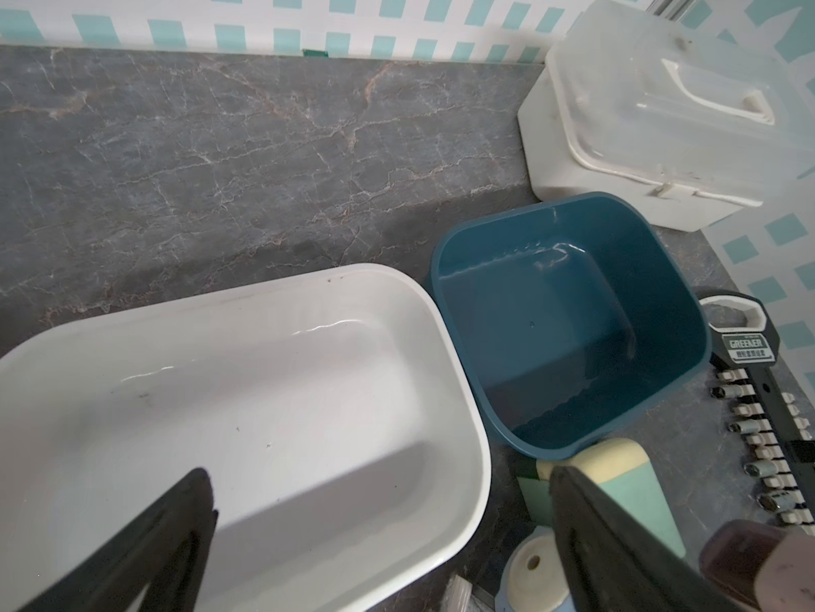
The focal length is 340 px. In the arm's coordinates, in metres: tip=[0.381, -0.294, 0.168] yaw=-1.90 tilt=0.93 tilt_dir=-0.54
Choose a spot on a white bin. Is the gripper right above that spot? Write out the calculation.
White bin: at (663, 118)
Where the gripper would land: (316, 476)
Error right in the picture ≈ 0.262 m
Error up in the picture ≈ 0.257 m
Picture right, in the arm's axes = (cos(yaw), sin(yaw)) = (cos(-1.90), sin(-1.90)) = (-0.323, -0.946)
Picture up, in the arm's axes = (-sin(yaw), cos(yaw)) = (0.946, -0.323)
Move = error right × picture right + error up × picture up = 0.262 × (-0.323, -0.946) + 0.257 × (0.946, -0.323) = (0.158, -0.331) m
Target = tip + move = (0.381, -0.294) + (0.158, -0.331) = (0.539, -0.625) m
Length of the move = √(0.158² + (-0.331)²) = 0.367 m
Lined up (within 0.02 m)? 0.367 ≥ 0.02, so no
